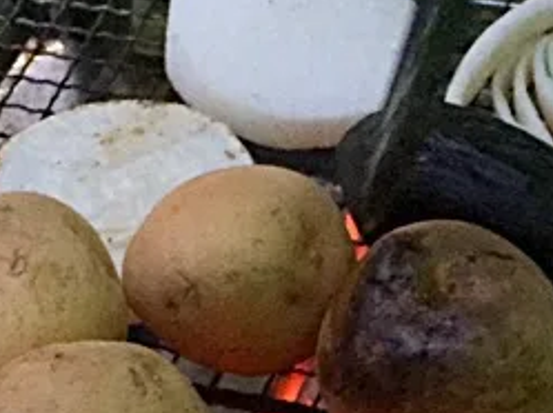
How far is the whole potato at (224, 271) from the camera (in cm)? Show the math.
Opposite edges: (121, 264), (352, 264)
Physical size ≈ 6.0 cm
Apparent size = 352 - 121 = 231 px
Focal length ≈ 1770 px
Distance = focal length * physical size / apparent size = 1770 * 6.0 / 231 = 46.0 cm
